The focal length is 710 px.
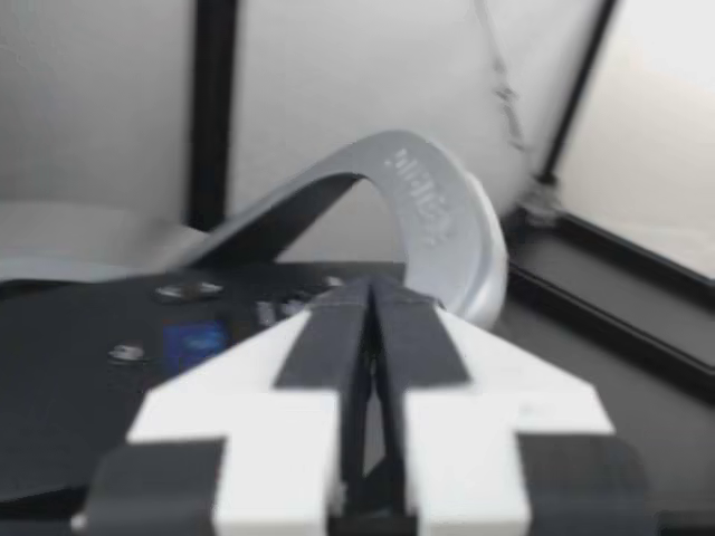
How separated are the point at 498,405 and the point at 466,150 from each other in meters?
0.61

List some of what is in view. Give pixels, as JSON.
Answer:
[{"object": "silver lid handle", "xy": [430, 201]}]

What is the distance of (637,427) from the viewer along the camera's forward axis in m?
0.62

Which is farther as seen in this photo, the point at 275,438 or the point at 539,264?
the point at 539,264

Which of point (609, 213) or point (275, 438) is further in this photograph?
point (609, 213)

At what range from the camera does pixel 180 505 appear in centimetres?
5.4

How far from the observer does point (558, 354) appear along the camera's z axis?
2.223 feet

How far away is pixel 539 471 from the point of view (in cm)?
5.7

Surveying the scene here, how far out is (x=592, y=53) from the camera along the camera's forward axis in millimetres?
742

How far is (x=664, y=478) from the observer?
1.902ft

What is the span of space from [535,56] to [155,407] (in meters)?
0.66

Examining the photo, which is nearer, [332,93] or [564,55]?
[332,93]

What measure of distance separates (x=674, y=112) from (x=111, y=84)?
633mm

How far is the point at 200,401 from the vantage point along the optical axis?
67mm

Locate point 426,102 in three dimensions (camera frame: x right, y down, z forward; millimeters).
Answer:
(37, -129, 570)

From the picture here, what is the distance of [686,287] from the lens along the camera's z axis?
2.528 feet

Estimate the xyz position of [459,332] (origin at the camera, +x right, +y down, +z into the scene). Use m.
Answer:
(0.010, 0.008, 0.088)

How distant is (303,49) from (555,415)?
0.40 m
